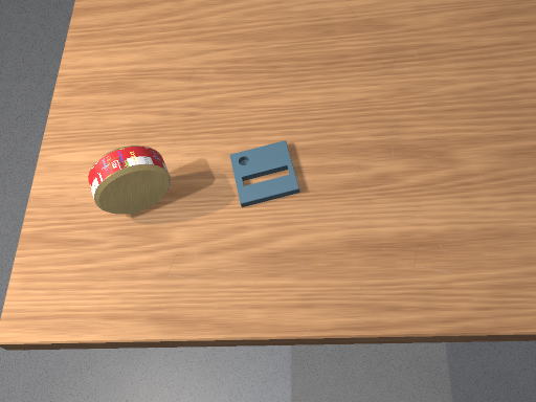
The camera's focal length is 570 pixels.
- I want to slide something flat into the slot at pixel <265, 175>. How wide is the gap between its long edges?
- 0.5 in.
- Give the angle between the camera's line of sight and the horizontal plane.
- 61 deg.
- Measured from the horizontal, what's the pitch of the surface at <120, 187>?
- 90 deg.
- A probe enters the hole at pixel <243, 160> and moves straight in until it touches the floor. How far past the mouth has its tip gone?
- 0.3 in.
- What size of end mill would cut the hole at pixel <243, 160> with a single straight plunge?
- 0.5 in.
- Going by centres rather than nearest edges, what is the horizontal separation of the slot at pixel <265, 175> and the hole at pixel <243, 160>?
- 1.3 in.
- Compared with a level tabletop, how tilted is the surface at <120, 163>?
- 6 deg.
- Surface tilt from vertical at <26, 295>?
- 90 deg.
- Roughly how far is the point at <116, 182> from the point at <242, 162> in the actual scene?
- 5.9 in.
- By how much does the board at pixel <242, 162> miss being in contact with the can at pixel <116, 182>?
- 2.8 in.
